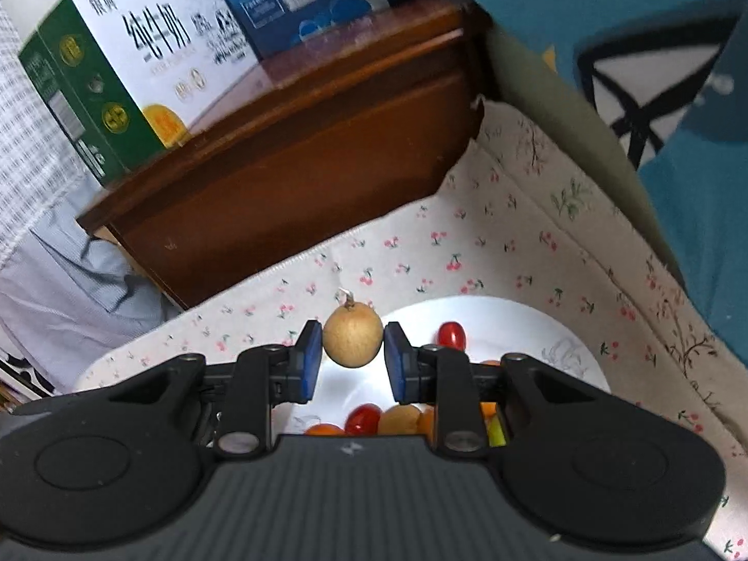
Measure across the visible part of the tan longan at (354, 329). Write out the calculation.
Real size ≈ 2.7 cm
Endpoints: (339, 365), (366, 304)
Apparent size = √((366 − 339)² + (365 − 304)²) = 67 px
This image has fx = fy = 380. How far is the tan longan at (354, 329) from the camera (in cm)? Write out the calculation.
Depth = focal length × real size ÷ apparent size = 380 × 2.7 ÷ 67 = 15.3 cm
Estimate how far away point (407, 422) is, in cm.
19.8
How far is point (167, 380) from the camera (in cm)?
8.0
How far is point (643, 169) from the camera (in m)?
0.122
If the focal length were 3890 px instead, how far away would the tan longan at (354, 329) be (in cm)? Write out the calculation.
Depth = focal length × real size ÷ apparent size = 3890 × 2.7 ÷ 67 = 156.8 cm
